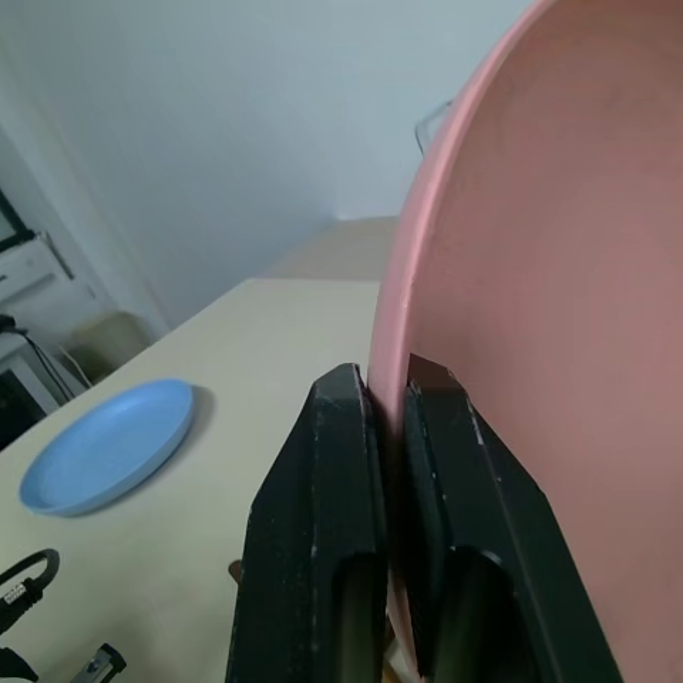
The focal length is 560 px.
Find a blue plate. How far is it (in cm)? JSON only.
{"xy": [67, 466], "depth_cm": 61.4}
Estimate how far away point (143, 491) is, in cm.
50.9
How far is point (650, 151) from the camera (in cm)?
14.9
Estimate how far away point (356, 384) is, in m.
0.076
